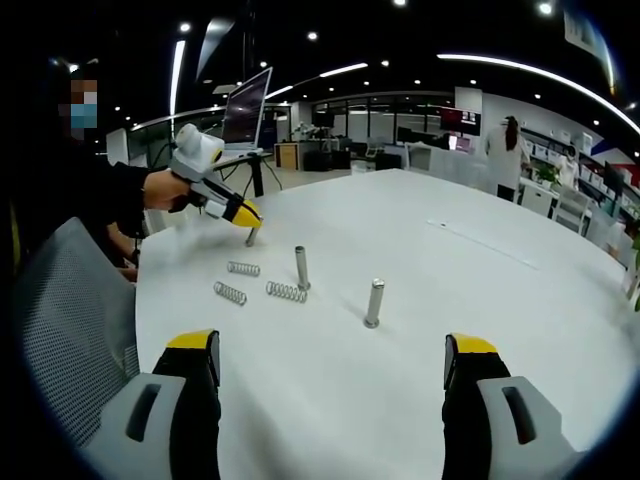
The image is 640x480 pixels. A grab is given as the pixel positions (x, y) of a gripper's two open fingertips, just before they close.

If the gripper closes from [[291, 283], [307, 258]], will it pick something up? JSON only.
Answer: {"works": true}

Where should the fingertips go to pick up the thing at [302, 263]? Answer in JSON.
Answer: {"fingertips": [[284, 262], [322, 277]]}

